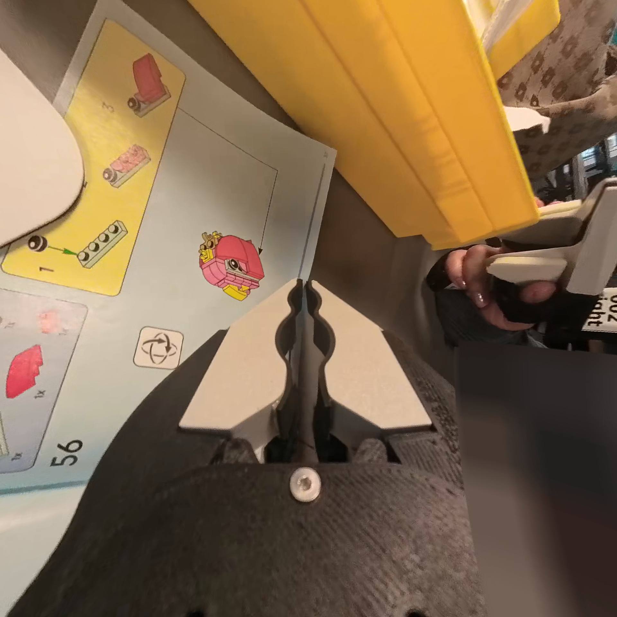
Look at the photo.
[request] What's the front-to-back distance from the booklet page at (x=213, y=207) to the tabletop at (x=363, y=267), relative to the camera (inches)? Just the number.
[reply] 3.0
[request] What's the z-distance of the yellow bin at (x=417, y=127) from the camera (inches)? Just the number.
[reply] 5.5
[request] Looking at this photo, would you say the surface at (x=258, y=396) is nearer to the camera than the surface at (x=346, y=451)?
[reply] yep
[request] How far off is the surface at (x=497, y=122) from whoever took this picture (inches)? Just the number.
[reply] 4.8
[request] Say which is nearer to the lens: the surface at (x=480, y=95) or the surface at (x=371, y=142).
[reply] surface at (x=480, y=95)
